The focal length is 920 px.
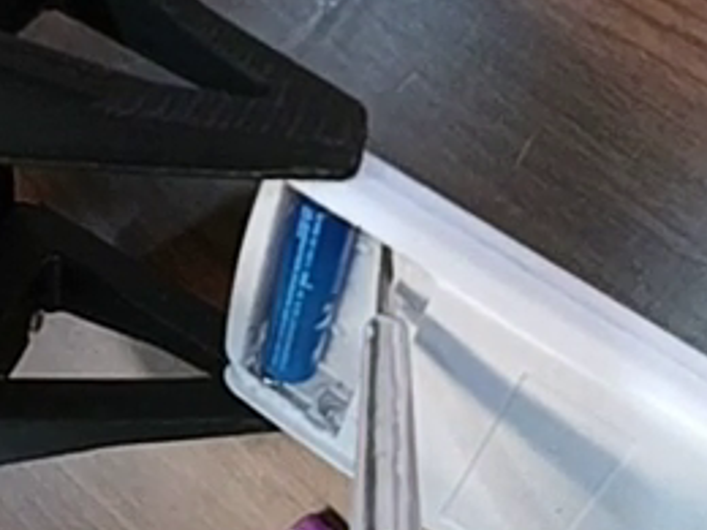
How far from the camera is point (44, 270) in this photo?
18.4 cm

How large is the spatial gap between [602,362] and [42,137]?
78 millimetres

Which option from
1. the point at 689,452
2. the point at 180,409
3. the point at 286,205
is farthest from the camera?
the point at 180,409

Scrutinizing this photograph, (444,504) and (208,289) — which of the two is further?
(208,289)

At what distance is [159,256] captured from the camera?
0.232 metres

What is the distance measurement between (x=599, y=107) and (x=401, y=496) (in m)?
0.125

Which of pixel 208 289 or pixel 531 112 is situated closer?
pixel 531 112

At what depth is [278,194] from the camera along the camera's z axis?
137 mm

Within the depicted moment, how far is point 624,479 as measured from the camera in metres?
0.120

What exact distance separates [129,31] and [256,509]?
0.122 meters

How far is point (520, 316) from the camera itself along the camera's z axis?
12.0cm

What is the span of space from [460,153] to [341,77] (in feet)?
0.118

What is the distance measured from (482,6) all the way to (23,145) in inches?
5.08

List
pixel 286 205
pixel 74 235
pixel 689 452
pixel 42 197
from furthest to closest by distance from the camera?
pixel 42 197 → pixel 74 235 → pixel 286 205 → pixel 689 452

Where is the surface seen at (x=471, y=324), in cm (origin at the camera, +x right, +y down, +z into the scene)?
(1.6, 0.8, 12.3)

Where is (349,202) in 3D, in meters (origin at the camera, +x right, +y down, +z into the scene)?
(-0.001, -0.009, 0.130)

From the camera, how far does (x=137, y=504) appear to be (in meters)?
0.227

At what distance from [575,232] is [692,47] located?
0.163ft

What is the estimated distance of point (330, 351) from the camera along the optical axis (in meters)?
0.156

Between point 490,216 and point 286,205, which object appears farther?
point 490,216

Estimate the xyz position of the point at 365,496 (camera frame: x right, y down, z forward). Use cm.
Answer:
(0.1, 2.6, 10.2)

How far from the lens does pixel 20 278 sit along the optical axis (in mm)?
179

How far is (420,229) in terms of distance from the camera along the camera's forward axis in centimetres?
12.6
